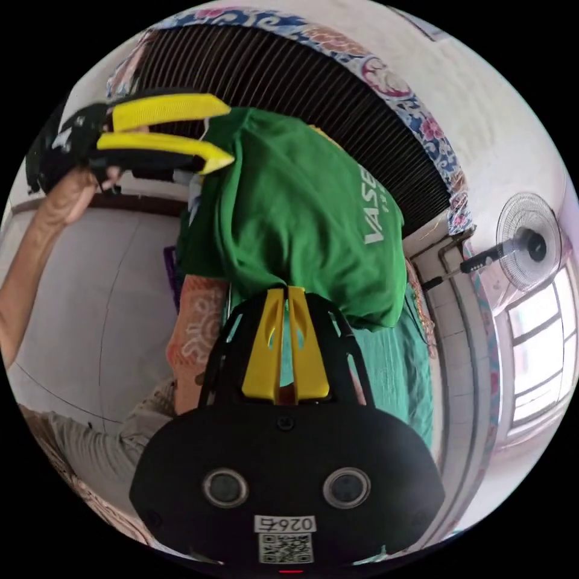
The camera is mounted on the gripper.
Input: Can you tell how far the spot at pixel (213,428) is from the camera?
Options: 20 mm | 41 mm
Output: 41 mm
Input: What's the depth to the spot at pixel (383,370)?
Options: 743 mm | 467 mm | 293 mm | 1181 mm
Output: 467 mm
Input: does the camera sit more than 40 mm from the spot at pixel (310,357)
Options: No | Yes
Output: Yes
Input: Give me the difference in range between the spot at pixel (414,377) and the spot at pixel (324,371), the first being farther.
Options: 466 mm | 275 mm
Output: 466 mm
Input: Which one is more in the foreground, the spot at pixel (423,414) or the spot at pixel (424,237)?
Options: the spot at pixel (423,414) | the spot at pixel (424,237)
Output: the spot at pixel (423,414)
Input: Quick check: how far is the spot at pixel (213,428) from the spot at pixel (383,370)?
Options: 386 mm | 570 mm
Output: 570 mm
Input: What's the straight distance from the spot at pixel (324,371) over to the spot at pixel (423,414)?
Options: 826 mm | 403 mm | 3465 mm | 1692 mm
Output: 826 mm
